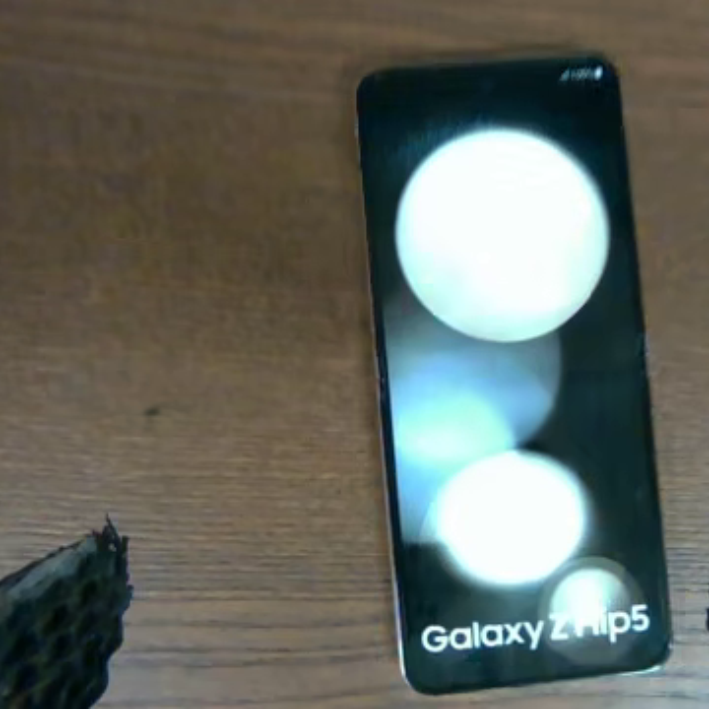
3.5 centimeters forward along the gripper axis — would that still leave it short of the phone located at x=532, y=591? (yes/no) yes
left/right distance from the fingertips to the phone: right by 2.7 centimeters
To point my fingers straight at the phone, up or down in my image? down
